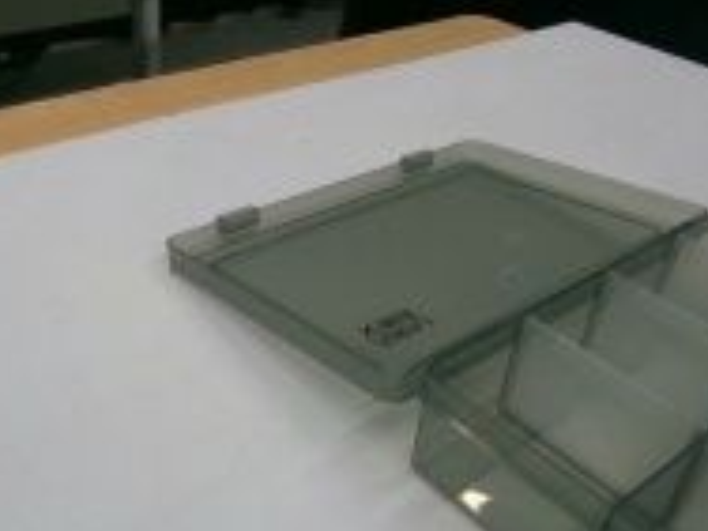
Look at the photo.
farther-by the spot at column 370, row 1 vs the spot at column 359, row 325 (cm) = 133
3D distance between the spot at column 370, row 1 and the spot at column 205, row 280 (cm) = 142
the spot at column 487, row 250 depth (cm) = 39
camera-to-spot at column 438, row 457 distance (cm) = 25
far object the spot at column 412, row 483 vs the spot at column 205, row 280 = spot at column 205, row 280
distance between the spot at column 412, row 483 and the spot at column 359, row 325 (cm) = 8
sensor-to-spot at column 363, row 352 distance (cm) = 28
